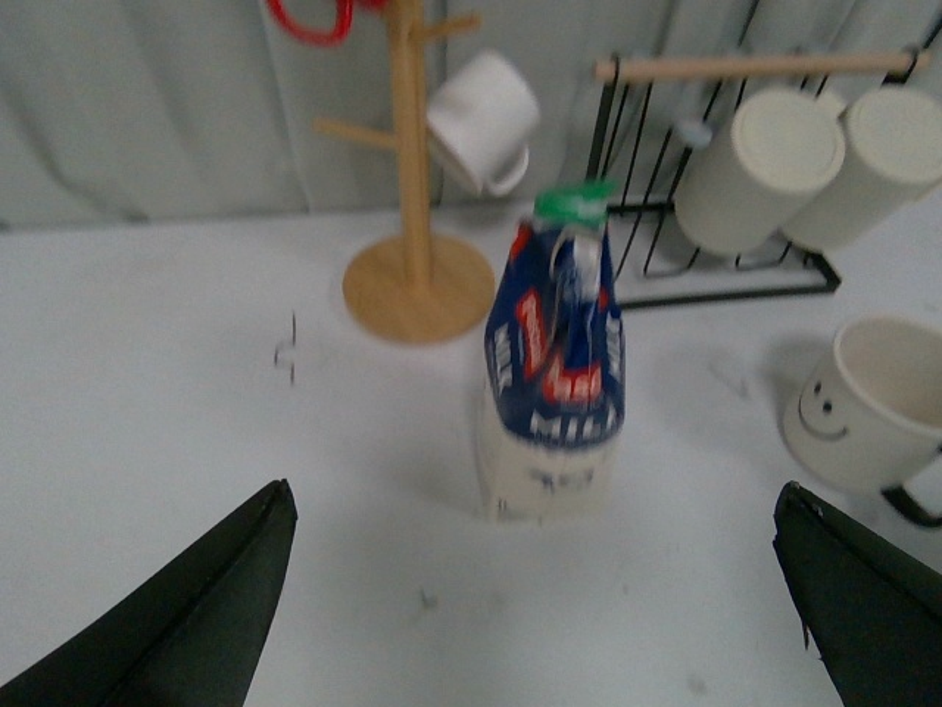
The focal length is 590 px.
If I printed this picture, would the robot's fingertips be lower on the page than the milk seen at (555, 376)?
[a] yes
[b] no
a
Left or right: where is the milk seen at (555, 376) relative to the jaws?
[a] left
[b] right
b
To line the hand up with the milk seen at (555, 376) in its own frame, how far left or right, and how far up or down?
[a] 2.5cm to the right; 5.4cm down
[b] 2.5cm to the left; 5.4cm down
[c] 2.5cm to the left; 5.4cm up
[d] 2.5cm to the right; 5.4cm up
a
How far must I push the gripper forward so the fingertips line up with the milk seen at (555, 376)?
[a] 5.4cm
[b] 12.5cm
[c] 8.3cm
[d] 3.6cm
b
